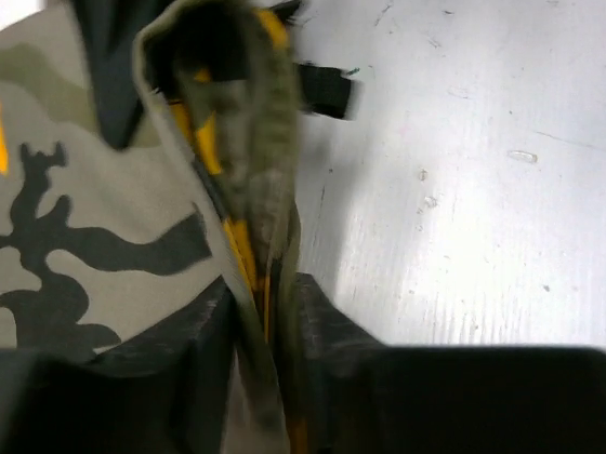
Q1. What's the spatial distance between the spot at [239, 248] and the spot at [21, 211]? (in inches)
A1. 6.9 inches

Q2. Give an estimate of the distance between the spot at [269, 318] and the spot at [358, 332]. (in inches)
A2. 1.9 inches

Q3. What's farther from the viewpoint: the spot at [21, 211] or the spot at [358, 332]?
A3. the spot at [21, 211]

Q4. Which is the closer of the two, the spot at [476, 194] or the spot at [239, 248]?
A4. the spot at [239, 248]

